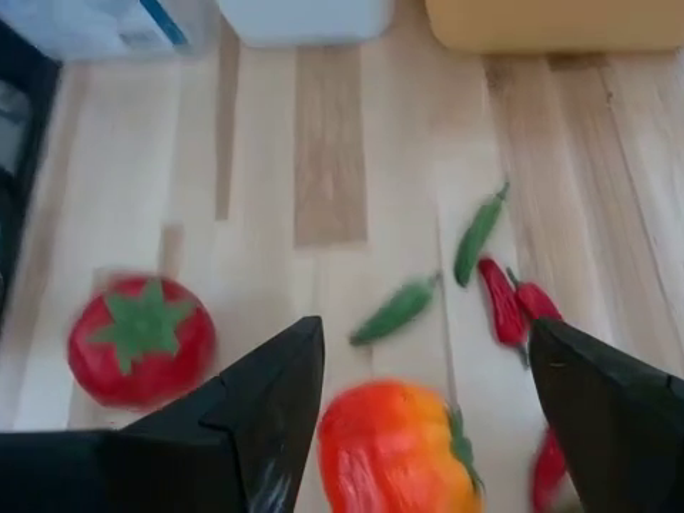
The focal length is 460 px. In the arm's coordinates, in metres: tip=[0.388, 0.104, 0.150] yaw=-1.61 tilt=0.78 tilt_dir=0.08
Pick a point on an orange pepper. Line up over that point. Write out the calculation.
Orange pepper: at (394, 449)
Spot straight below the gripper: (439, 394)
Offset right in the image ≈ -0.018 m
Offset up in the image ≈ -0.023 m
Image right, in the arm's axes = (cos(yaw), sin(yaw)) = (cos(-1.61), sin(-1.61)) = (-0.039, -0.999)
Image up, in the arm's axes = (-sin(yaw), cos(yaw)) = (0.999, -0.039)
Move = offset right × image right + offset up × image up = -0.018 × (-0.039, -0.999) + (-0.023) × (0.999, -0.039) = (-0.022, 0.019) m
Target = tip + move = (0.388, 0.104) + (-0.022, 0.019) = (0.366, 0.123) m
Distance to move = √((-0.022)² + 0.019²) = 0.029 m
Lined up to begin with (within 0.02 m)? 0.029 ≥ 0.02, so no
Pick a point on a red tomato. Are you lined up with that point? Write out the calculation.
Red tomato: at (140, 339)
Spot straight below the gripper: (439, 394)
Offset right in the image ≈ -0.135 m
Offset up in the image ≈ 0.024 m
Image right, in the arm's axes = (cos(yaw), sin(yaw)) = (cos(-1.61), sin(-1.61)) = (-0.039, -0.999)
Image up, in the arm's axes = (-sin(yaw), cos(yaw)) = (0.999, -0.039)
Move = offset right × image right + offset up × image up = -0.135 × (-0.039, -0.999) + 0.024 × (0.999, -0.039) = (0.029, 0.134) m
Target = tip + move = (0.388, 0.104) + (0.029, 0.134) = (0.417, 0.238) m
Distance to move = √(0.029² + 0.134²) = 0.137 m
Lined up (within 0.02 m)? 0.137 ≥ 0.02, so no
